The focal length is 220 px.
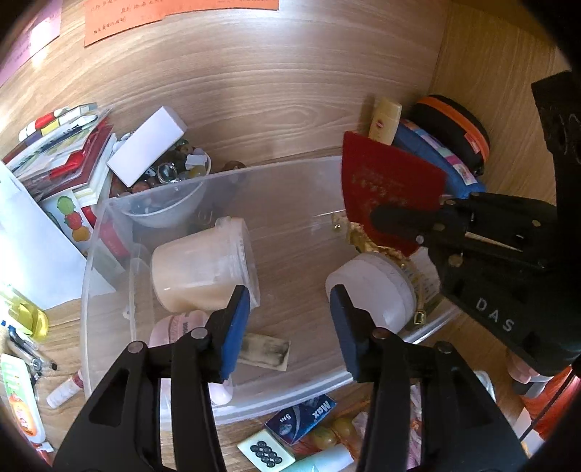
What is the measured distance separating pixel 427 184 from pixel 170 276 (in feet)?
0.532

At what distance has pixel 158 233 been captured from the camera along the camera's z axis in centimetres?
18.2

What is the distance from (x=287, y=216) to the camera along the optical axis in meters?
0.225

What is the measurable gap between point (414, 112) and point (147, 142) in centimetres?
39.5

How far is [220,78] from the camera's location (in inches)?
7.48

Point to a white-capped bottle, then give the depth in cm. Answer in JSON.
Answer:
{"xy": [374, 289], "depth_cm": 12.1}

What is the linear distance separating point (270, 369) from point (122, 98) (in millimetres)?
289

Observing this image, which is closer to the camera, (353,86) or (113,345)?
(113,345)

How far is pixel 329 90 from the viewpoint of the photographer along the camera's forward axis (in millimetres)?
255

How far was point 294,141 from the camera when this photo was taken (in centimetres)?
29.9

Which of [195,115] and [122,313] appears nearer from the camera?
[122,313]

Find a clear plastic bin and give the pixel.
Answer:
(109,232)

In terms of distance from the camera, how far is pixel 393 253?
14.3 cm

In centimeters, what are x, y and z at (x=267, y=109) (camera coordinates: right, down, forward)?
(-2.9, -15.6, 24.4)

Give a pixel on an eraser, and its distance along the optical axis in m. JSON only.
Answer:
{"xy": [265, 350], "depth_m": 0.142}

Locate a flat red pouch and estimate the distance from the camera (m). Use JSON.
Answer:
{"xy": [388, 181], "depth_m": 0.127}

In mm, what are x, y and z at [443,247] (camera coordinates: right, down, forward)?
(76, 6, 92)

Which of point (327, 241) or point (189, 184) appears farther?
point (327, 241)

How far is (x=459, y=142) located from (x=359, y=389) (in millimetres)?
346

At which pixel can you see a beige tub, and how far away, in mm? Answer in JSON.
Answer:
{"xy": [196, 269], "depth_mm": 124}

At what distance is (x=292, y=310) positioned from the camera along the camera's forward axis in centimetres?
17.5

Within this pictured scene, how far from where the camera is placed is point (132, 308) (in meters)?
0.137
